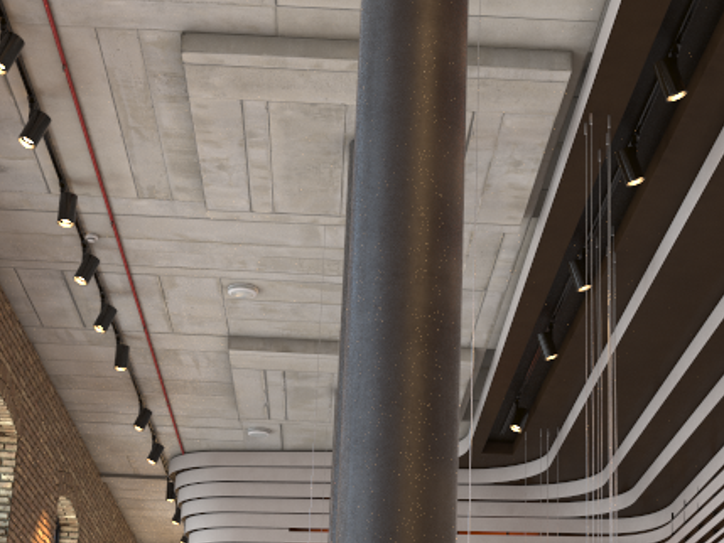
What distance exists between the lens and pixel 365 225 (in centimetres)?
486

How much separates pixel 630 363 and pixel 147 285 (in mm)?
4286

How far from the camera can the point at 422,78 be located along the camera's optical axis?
5.00m

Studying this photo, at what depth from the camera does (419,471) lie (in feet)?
14.7

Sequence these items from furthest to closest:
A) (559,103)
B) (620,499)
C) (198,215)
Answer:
(620,499)
(198,215)
(559,103)

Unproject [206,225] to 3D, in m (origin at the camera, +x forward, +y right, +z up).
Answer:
(11.67, -1.21, 0.35)

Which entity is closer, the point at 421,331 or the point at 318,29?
the point at 421,331

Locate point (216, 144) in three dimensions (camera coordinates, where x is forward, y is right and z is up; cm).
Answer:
(1010, -97, 84)

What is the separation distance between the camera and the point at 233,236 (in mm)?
11859

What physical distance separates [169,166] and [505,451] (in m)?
7.27

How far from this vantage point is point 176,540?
74.8 ft

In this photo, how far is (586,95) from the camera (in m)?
9.25

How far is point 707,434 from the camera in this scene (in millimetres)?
13815

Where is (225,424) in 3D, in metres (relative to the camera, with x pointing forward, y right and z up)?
(16.75, -1.55, -1.73)

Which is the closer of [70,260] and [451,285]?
[451,285]

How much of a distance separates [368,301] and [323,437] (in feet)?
41.0

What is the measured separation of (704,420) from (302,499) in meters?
5.74

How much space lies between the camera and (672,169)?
10.1 m

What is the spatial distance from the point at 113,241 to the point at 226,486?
6257 mm

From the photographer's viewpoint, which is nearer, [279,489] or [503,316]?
[503,316]

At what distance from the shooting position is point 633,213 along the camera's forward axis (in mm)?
10733

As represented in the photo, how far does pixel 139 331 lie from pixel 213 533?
4421 millimetres

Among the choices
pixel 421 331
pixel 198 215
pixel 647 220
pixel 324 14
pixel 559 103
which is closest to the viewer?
pixel 421 331
